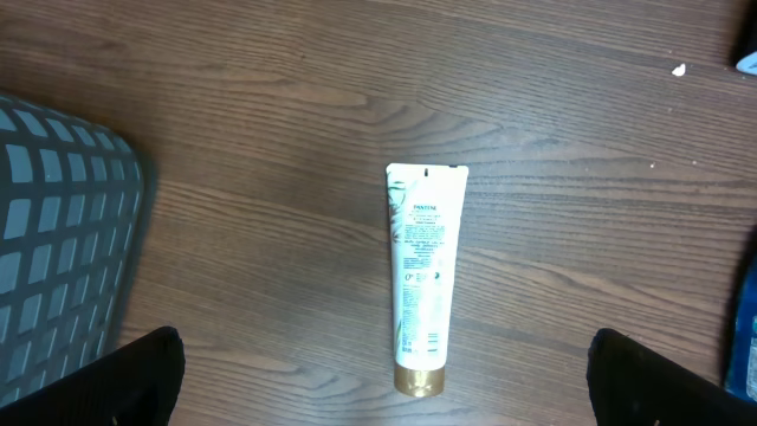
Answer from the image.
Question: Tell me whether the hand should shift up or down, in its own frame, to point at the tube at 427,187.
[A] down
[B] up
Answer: [A]

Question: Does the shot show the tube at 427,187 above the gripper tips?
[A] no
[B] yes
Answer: [B]

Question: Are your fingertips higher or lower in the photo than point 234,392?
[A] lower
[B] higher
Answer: [B]

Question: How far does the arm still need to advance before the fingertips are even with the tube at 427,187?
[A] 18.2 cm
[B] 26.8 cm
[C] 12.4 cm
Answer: [B]

